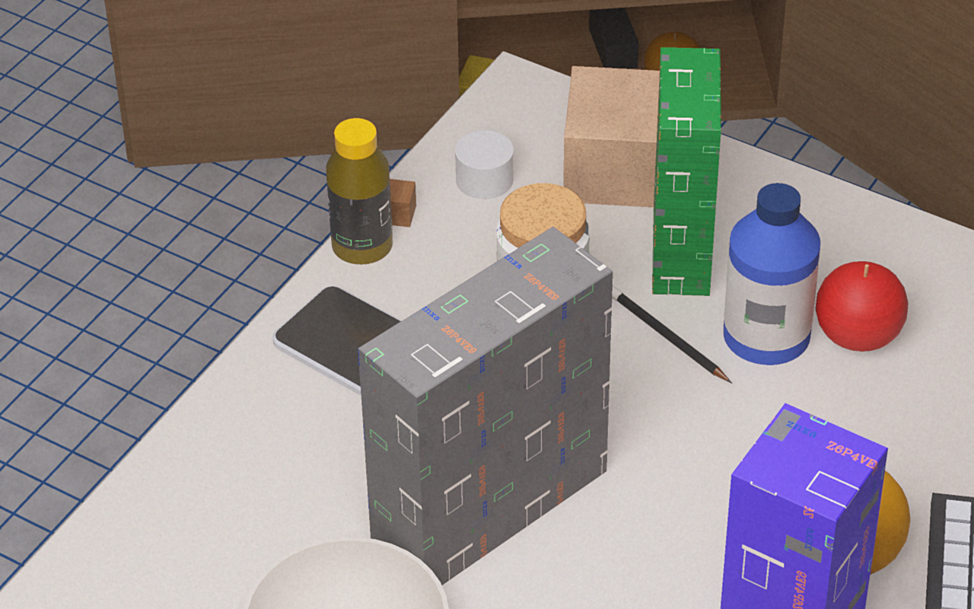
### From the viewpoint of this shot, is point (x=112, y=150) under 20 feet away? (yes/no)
Yes

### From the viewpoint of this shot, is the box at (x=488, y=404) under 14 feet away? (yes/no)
Yes

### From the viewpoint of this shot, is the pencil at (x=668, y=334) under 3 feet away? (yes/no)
No

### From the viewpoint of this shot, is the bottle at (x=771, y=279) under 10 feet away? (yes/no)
Yes

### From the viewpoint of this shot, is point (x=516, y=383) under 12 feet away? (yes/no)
Yes

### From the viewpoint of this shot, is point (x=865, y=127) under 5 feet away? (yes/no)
No

